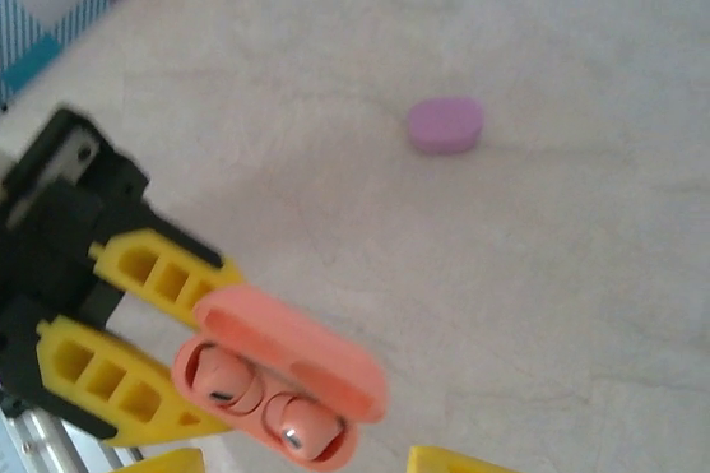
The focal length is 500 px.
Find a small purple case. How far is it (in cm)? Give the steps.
Pixel: (445, 125)
Edge pixels: (407, 126), (482, 126)
Span in pixels = 482 - 407 = 75 px
Real span: about 5.7 cm
Distance from the camera = focal length * real span / span in pixels = 500 * 5.7 / 75 = 38.0 cm
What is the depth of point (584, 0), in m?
0.42
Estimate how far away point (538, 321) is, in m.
0.35
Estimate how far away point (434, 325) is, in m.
0.37
